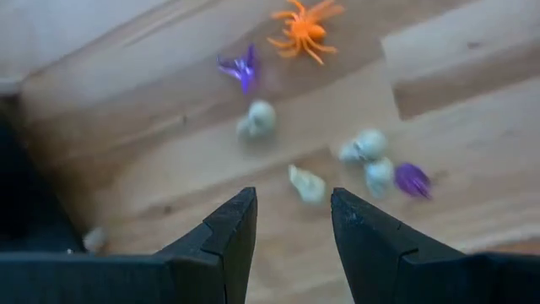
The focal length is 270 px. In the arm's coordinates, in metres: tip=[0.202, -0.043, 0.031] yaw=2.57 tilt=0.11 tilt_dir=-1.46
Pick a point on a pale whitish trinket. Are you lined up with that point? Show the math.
Pale whitish trinket: at (310, 185)
Spot straight below the gripper: (295, 166)
Gap right in the picture ≈ 0.008 m
Gap up in the picture ≈ -0.010 m
Picture right, in the arm's axes = (cos(yaw), sin(yaw)) = (cos(2.57), sin(2.57)) = (-0.841, 0.541)
Picture up, in the arm's axes = (-sin(yaw), cos(yaw)) = (-0.541, -0.841)
Move = gap right × picture right + gap up × picture up = 0.008 × (-0.841, 0.541) + (-0.010) × (-0.541, -0.841) = (-0.001, 0.013) m
Goal = tip + move = (0.202, -0.043) + (-0.001, 0.013) = (0.201, -0.030) m
Distance to move = √((-0.001)² + 0.013²) = 0.013 m
Lined up (within 0.02 m)? 0.013 < 0.02, so yes
